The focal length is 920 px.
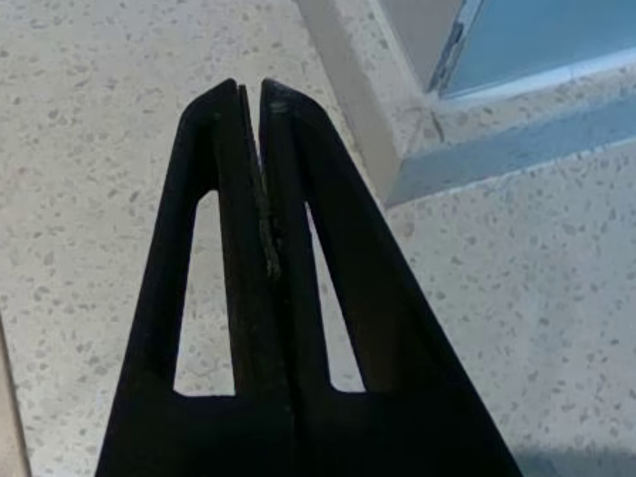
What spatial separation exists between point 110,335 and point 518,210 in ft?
0.515

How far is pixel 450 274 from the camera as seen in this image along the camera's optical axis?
347mm

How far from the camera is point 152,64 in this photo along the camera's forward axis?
0.365 metres

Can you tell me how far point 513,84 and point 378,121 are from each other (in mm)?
47

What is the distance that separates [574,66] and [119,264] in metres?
0.174

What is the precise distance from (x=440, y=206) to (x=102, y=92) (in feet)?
0.453

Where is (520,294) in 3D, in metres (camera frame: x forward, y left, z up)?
(0.347, -0.070, -0.019)

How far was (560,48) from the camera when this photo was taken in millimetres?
313

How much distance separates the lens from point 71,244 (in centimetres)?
33.6

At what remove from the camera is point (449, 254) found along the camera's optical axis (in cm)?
34.9

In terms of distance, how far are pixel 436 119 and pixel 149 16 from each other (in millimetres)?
132

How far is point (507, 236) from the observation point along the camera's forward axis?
35.4cm

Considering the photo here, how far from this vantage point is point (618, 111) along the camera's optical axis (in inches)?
13.50

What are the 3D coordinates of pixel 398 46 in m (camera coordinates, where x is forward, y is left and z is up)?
(0.326, -0.027, 0.068)

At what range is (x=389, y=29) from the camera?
1.074ft

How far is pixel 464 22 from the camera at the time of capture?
0.912 feet

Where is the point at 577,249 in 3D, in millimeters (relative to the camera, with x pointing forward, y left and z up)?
(355, -92, -3)
